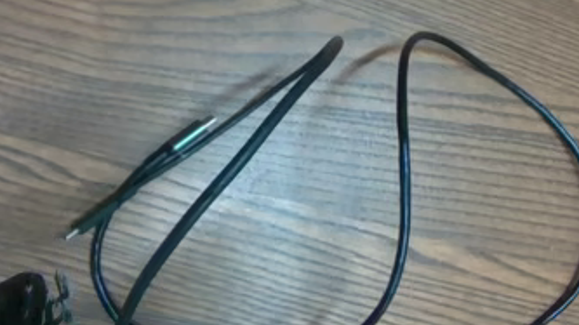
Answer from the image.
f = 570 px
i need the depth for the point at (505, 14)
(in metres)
Roughly 0.376 metres.
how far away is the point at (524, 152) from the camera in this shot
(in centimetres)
Depth: 36.9 centimetres.
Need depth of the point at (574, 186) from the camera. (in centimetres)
The depth is 37.6 centimetres.
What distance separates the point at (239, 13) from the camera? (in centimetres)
About 33.4 centimetres from the camera.
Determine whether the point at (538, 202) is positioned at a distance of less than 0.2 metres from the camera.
Nope
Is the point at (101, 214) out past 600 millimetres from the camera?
Nope
